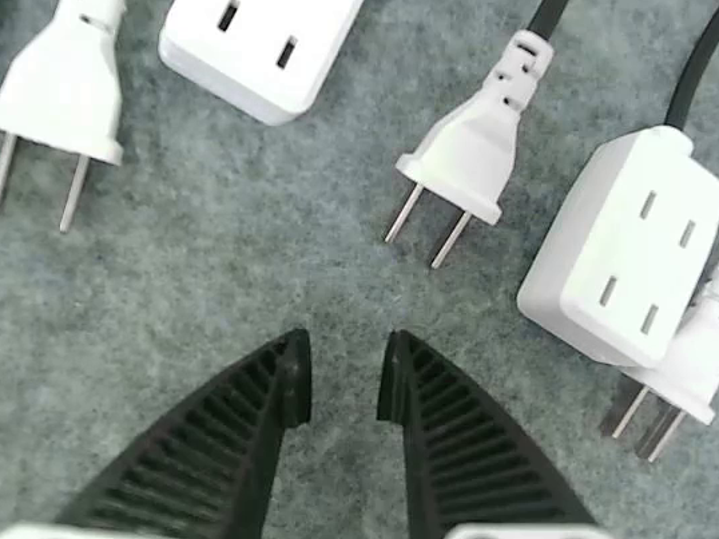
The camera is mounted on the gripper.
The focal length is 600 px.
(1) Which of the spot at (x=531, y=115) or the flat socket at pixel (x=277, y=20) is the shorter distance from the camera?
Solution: the flat socket at pixel (x=277, y=20)
